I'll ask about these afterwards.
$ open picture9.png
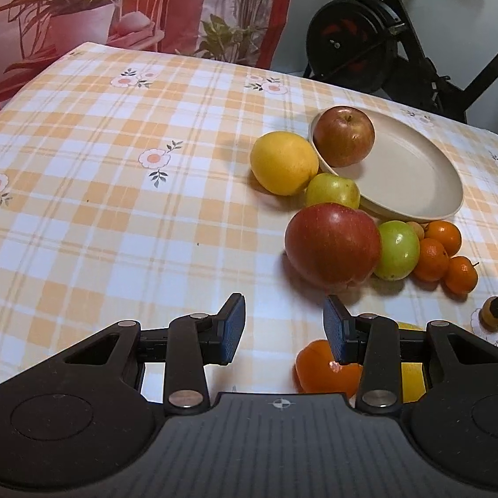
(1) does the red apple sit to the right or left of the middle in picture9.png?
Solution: right
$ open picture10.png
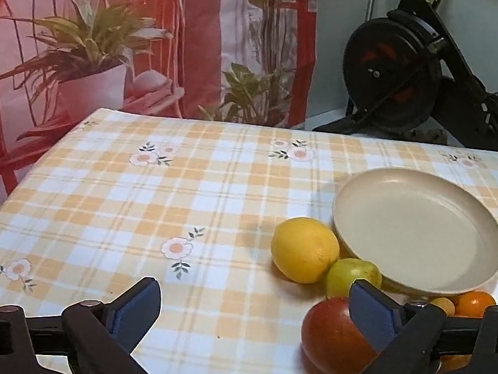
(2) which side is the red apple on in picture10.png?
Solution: right
